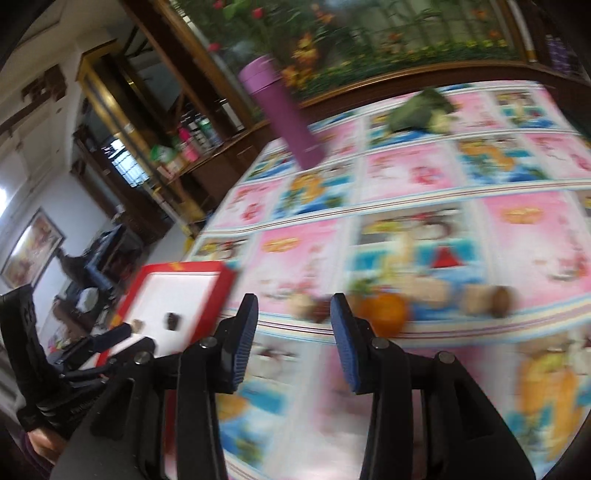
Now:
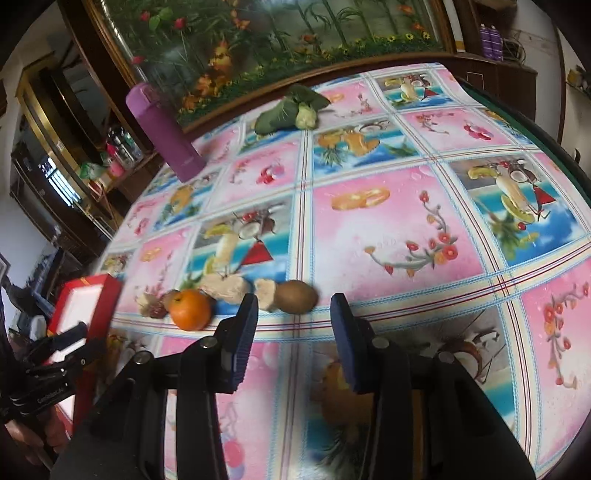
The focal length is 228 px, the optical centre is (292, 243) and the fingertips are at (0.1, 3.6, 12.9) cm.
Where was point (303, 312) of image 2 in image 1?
[503, 315]
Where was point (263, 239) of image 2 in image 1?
[450, 243]
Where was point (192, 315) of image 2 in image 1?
[398, 321]
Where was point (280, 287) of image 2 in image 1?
[496, 292]
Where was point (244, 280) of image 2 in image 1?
[445, 284]
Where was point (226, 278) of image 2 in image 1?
[419, 281]
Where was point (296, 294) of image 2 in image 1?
[504, 299]
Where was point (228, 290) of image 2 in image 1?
[428, 294]
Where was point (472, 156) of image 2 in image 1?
[585, 186]
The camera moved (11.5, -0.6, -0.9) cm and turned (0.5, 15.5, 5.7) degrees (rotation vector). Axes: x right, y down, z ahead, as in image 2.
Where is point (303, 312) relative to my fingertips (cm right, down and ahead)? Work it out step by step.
Same point in image 1: (503, 315)
Lens distortion: too large to triangulate
Depth by eye: about 14.3 cm
Right of the camera = (x - centre x) * depth / focal length = (303 - 292) * 14.3 / 228 = 0.7 cm
Down from the camera = (y - centre y) * depth / focal length = (312 - 243) * 14.3 / 228 = 4.3 cm
Offset = (right, down, depth) - fingertips = (0.7, 4.3, 14.3) - (0.1, 3.6, 12.9) = (0.6, 0.7, 1.4) cm
Would the fingertips close on that exact spot? maybe
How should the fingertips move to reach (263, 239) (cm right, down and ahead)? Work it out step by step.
Same point in image 1: (450, 243)
Lens distortion: too large to triangulate
Depth by eye: about 20.8 cm
Right of the camera = (x - centre x) * depth / focal length = (263 - 292) * 20.8 / 228 = -2.6 cm
Down from the camera = (y - centre y) * depth / focal length = (239 - 243) * 20.8 / 228 = -0.4 cm
Offset = (right, down, depth) - fingertips = (-2.6, -0.4, 20.8) - (0.1, 3.6, 12.9) = (-2.7, -4.0, 7.9) cm
Would the fingertips close on that exact spot? no
